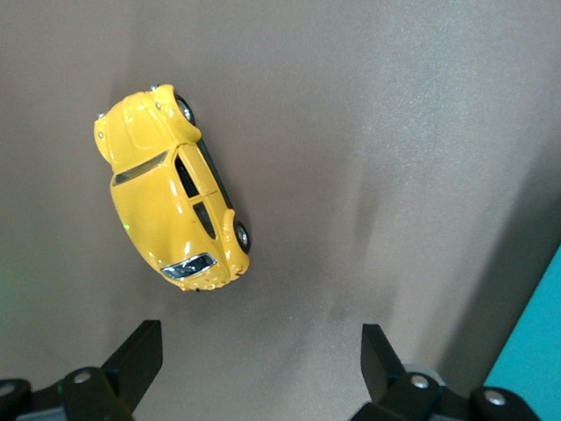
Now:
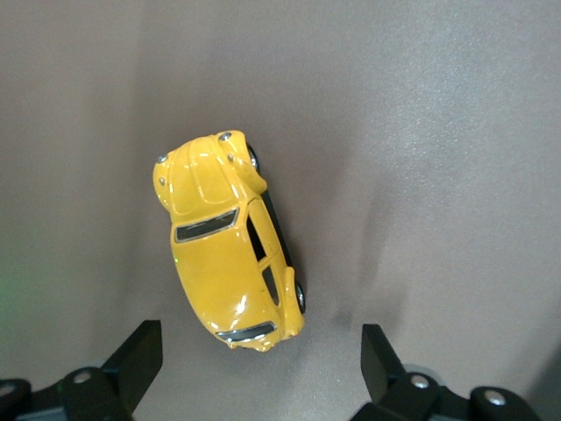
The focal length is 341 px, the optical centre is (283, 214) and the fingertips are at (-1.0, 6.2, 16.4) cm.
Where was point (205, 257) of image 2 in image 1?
[139, 195]
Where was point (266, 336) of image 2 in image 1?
[209, 270]
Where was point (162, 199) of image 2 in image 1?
[103, 152]
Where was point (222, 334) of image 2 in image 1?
[167, 270]
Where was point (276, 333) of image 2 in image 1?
[218, 268]
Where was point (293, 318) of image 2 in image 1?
[235, 256]
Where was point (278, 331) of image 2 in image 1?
[219, 265]
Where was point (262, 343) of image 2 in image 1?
[209, 279]
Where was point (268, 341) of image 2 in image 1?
[214, 277]
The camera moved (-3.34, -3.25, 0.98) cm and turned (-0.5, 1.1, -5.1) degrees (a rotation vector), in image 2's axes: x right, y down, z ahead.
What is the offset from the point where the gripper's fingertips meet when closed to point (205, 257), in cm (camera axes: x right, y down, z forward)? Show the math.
In image 1: (139, 195)
Lens distortion: small
With the camera's turn undone = (139, 195) rotated by (0.5, -1.1, 5.1) degrees = (134, 179)
Shift in y = 179 - 257 = -78 px
Pixels from centre = 179 - 214 = -35 px
Depth = (focal length * move down - pixels from centre * move ahead) / shift = (341 * (-3.25) - (-35) * 0.98) / (-78) = (-1108.25 - (-34.3)) / (-78) = -1073.95 / (-78) = 13.8 cm
Right of the camera = (x - centre x) * depth / focal length = (205 - 283) * 13.8 / 341 = -3.2 cm
Down from the camera = (y - centre y) * depth / focal length = (257 - 214) * 13.8 / 341 = 1.7 cm
From the fingertips = (right, down, depth) - fingertips = (-3.2, 1.7, 13.8) - (-1.0, 6.2, 16.4) = (-2.2, -4.5, -2.6) cm
If I closed now, would that point be between the fingertips? no
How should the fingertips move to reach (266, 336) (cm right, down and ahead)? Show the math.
In image 1: (209, 270)
Lens distortion: small
With the camera's turn undone = (209, 270) rotated by (0.5, -1.1, 5.1) degrees = (198, 260)
Shift in y = 260 - 336 = -76 px
Pixels from centre = 260 - 214 = 46 px
Depth = (focal length * move down - pixels from centre * move ahead) / shift = (341 * (-3.25) - 46 * 0.98) / (-76) = (-1108.25 - 45.08) / (-76) = -1153.33 / (-76) = 15.2 cm
Right of the camera = (x - centre x) * depth / focal length = (266 - 283) * 15.2 / 341 = -0.8 cm
Down from the camera = (y - centre y) * depth / focal length = (336 - 214) * 15.2 / 341 = 5.4 cm
From the fingertips = (right, down, depth) - fingertips = (-0.8, 5.4, 15.2) - (-1.0, 6.2, 16.4) = (0.2, -0.8, -1.2) cm
If I closed now, would that point be between the fingertips? yes
